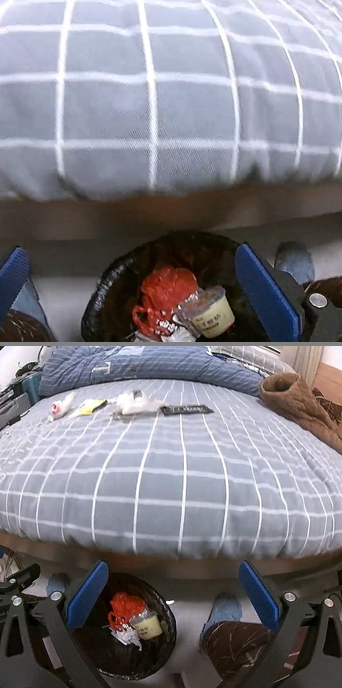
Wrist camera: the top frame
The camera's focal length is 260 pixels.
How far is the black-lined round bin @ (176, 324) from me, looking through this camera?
around 17.0 inches

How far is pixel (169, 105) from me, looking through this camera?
around 5.4 inches

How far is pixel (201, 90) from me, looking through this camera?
around 5.6 inches

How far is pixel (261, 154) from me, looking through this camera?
around 6.1 inches

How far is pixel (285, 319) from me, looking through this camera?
around 2.7 inches

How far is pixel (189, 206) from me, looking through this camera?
around 10.2 inches

